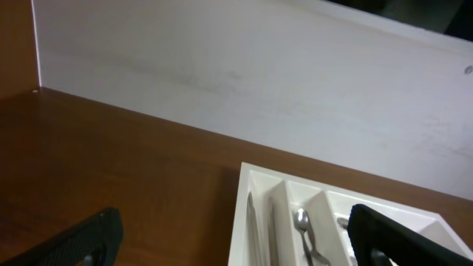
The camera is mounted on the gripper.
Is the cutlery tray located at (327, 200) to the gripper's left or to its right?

Right.

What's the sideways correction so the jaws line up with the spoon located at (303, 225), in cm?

Right 12.0cm.

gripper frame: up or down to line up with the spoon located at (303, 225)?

Down.

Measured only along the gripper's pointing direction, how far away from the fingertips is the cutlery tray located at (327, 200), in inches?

11.2in.

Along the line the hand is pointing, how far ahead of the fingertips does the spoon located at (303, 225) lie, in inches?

9.7in.

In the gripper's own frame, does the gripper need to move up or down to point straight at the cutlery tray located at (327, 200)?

Down.

